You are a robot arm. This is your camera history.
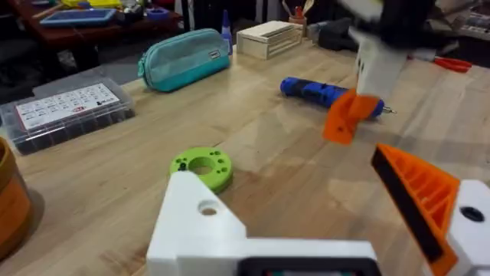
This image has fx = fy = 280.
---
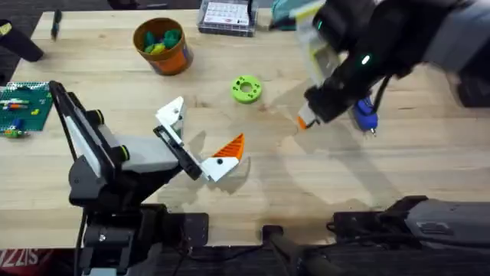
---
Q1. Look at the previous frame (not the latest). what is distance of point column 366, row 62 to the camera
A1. ~30.1 cm

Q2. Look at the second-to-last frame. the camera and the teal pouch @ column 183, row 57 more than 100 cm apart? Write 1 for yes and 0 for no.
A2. 0

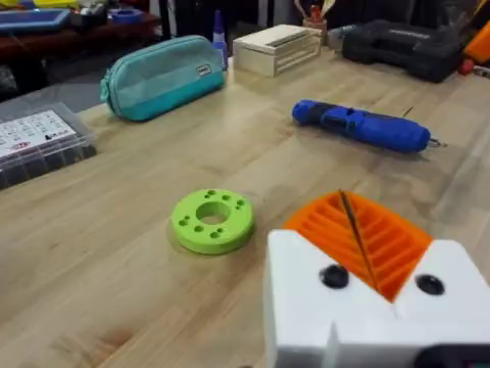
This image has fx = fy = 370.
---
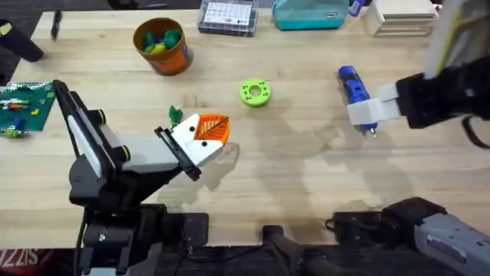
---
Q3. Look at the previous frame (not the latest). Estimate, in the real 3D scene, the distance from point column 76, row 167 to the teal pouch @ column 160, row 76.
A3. ~21.4 cm

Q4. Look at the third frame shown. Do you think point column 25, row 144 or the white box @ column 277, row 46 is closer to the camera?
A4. point column 25, row 144

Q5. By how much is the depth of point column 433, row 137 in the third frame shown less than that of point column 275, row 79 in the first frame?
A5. 9.6 cm

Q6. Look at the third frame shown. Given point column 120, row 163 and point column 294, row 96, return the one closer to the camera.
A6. point column 120, row 163

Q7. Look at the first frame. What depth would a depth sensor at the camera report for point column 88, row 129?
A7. ~48.7 cm

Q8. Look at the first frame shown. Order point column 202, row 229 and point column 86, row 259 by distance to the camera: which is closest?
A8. point column 202, row 229

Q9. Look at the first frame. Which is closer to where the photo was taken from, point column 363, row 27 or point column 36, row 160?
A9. point column 363, row 27

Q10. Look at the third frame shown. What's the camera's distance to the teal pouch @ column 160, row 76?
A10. ~62.5 cm

